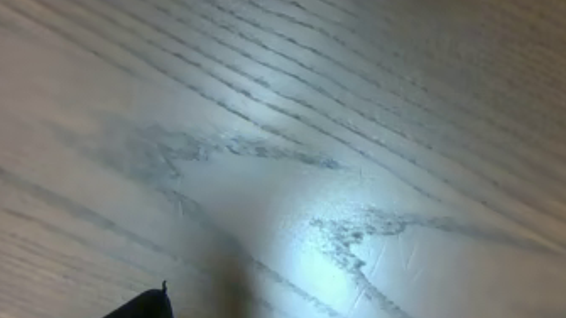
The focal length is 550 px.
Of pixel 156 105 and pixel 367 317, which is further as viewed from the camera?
pixel 367 317

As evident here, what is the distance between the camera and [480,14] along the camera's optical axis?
0.644 feet

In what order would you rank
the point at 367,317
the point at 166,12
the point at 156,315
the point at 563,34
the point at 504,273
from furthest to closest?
the point at 367,317
the point at 504,273
the point at 166,12
the point at 563,34
the point at 156,315

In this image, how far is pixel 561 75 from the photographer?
199 millimetres

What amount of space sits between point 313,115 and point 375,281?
86mm

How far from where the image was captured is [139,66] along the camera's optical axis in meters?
0.23

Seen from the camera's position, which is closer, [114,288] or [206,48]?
[206,48]

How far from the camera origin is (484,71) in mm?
205

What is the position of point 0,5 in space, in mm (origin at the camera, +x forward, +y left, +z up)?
(233, 109, 60)

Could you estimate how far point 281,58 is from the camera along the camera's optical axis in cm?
21.9

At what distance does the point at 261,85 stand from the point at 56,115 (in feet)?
0.29

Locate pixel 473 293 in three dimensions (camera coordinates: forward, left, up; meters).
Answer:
(0.249, -0.089, -0.063)

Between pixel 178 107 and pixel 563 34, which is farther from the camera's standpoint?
pixel 178 107

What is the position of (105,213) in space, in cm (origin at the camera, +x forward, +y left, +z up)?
(26.7, 7.8, -2.4)

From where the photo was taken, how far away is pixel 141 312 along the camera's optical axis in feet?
0.30

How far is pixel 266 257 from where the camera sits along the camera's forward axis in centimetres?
26.2

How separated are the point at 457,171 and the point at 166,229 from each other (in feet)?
0.44

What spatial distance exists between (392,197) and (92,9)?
0.14 meters

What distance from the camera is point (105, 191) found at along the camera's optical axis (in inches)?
10.30

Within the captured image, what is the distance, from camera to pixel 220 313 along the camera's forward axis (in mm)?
280

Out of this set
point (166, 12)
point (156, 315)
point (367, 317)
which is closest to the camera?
point (156, 315)

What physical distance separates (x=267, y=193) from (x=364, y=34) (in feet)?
0.27

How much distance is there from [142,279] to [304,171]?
100 millimetres
